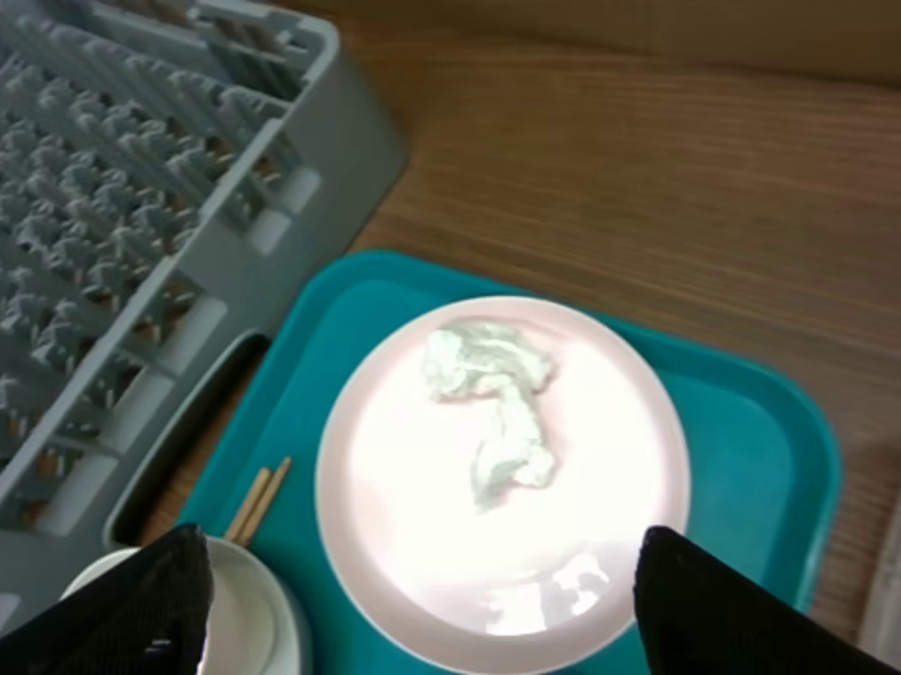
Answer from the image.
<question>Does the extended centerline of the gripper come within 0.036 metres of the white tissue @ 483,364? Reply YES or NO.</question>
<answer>NO</answer>
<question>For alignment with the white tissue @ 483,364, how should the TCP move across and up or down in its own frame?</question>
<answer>right 3.2 centimetres, down 8.0 centimetres</answer>
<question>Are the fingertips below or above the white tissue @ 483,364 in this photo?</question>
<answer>below</answer>
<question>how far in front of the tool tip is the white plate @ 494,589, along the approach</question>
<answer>14.6 centimetres</answer>
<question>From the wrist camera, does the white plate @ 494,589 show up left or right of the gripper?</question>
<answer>right</answer>
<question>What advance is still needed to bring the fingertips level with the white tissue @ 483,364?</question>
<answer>22.2 centimetres</answer>
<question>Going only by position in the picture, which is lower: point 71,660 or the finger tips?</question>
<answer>point 71,660</answer>
